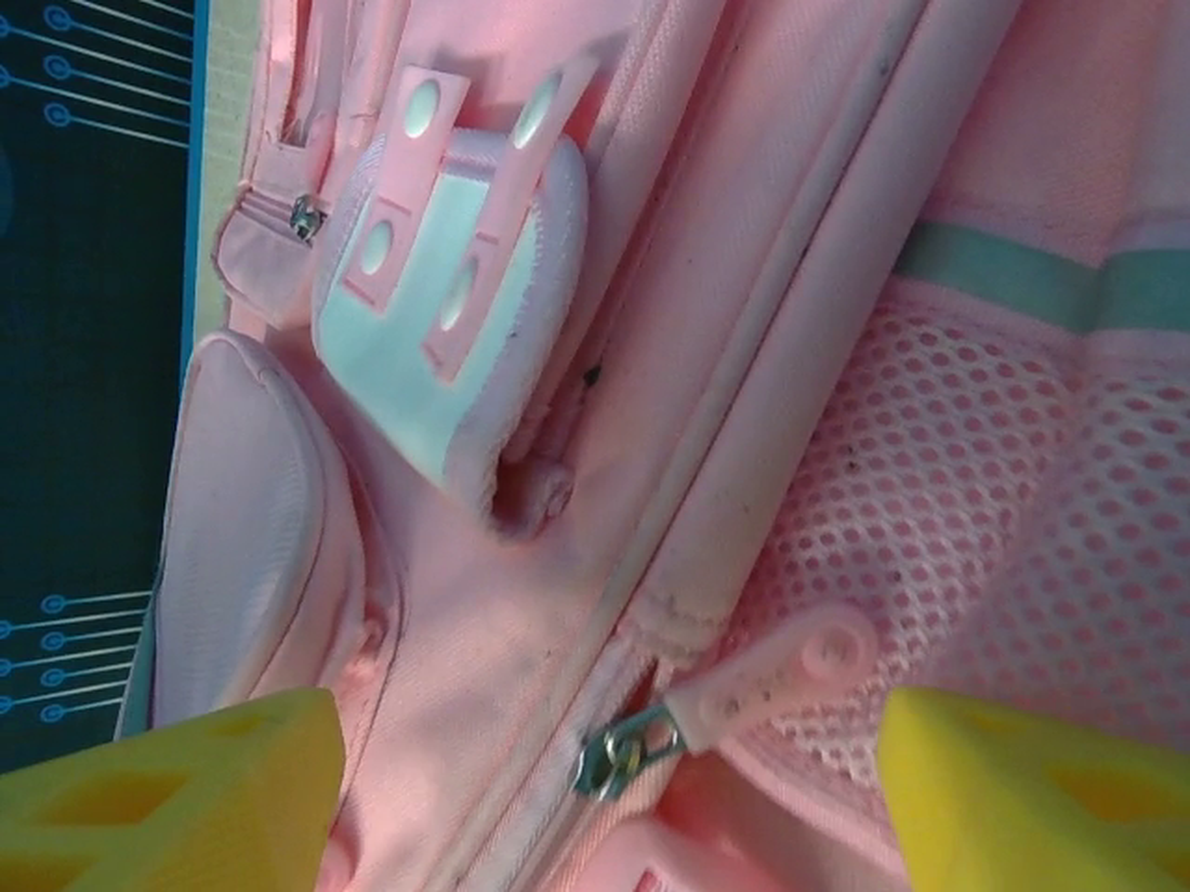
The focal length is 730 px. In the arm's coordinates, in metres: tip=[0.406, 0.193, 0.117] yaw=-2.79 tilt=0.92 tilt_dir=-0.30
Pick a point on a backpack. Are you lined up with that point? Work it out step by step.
Backpack: at (692, 380)
Where the gripper would land if lowered vertically: (681, 700)
Gap right in the picture ≈ 0.001 m
Gap up in the picture ≈ 0.046 m
Picture right, in the arm's axes = (cos(yaw), sin(yaw)) = (cos(-2.79), sin(-2.79)) = (-0.939, -0.344)
Picture up, in the arm's axes = (-sin(yaw), cos(yaw)) = (0.344, -0.939)
Move = gap right * picture right + gap up * picture up = 0.001 * (-0.939, -0.344) + 0.046 * (0.344, -0.939) = (0.015, -0.044) m
Target = tip + move = (0.406, 0.193) + (0.015, -0.044) = (0.421, 0.149) m
Length of the move = sqrt(0.015^2 + (-0.044)^2) = 0.046 m
Lined up (within 0.02 m)? 0.046 >= 0.02, so no
